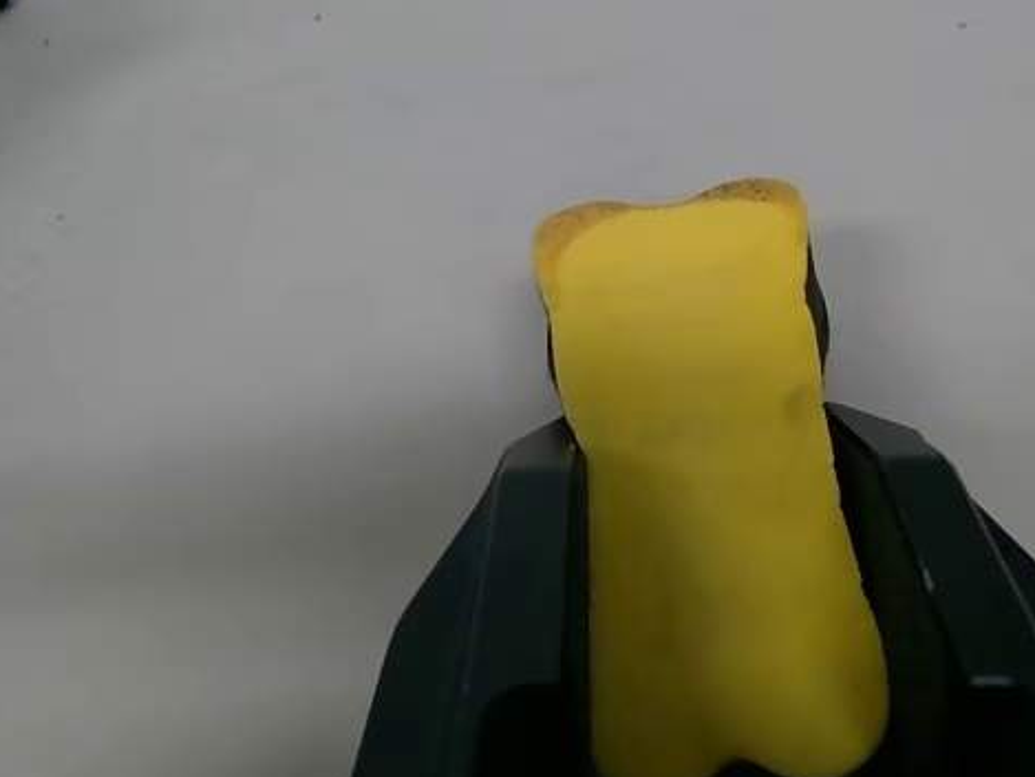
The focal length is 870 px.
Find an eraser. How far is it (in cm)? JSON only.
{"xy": [707, 502], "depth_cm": 8.2}
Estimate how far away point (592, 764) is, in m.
0.075
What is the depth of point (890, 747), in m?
0.074
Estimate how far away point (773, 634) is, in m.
0.076
